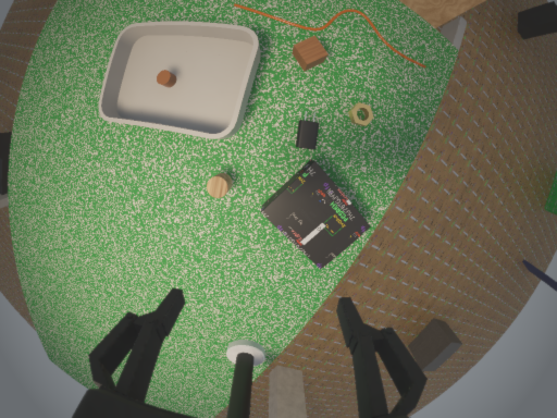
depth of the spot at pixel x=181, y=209 14.2 inches.
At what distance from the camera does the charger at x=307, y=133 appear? 12.3 inches.
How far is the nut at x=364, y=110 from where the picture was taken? 12.2 inches.
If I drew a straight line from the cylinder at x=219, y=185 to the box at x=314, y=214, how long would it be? 5.6 inches.
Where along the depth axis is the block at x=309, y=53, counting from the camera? 10.3 inches.
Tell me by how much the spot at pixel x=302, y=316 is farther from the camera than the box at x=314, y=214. 4.2 inches.
